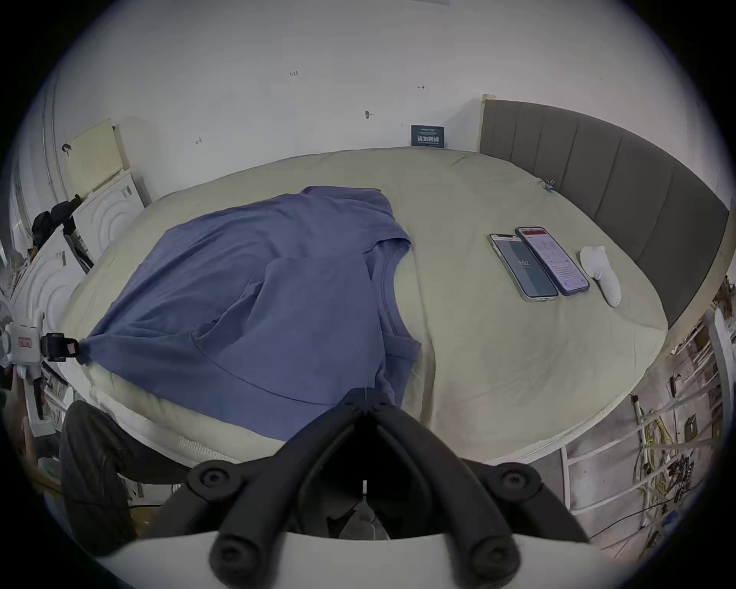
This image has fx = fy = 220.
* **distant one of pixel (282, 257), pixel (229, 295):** pixel (282, 257)
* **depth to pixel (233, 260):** 30 cm
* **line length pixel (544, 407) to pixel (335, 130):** 123 cm
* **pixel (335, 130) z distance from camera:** 88 cm
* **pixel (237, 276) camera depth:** 28 cm
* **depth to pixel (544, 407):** 15 cm
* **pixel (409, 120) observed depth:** 85 cm
